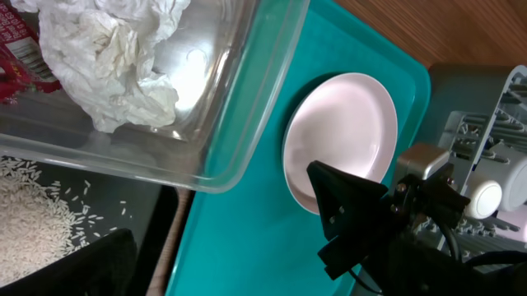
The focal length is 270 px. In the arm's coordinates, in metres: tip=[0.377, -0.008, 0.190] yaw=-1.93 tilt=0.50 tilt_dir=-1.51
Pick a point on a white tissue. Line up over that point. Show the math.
White tissue: at (101, 34)
Spot straight below the gripper: (173, 136)
Error right in the picture ≈ -0.048 m
Error up in the picture ≈ 0.083 m
Picture right, in the arm's axes = (cos(yaw), sin(yaw)) = (cos(-1.93), sin(-1.93)) = (-0.352, -0.936)
Picture up, in the arm's axes = (-sin(yaw), cos(yaw)) = (0.936, -0.352)
Move = error right × picture right + error up × picture up = -0.048 × (-0.352, -0.936) + 0.083 × (0.936, -0.352) = (0.095, 0.016) m
Target = tip + move = (0.377, -0.008) + (0.095, 0.016) = (0.472, 0.008) m
Length of the move = √(0.095² + 0.016²) = 0.096 m
Lined up before the move (within 0.02 m)? 0.096 ≥ 0.02, so no
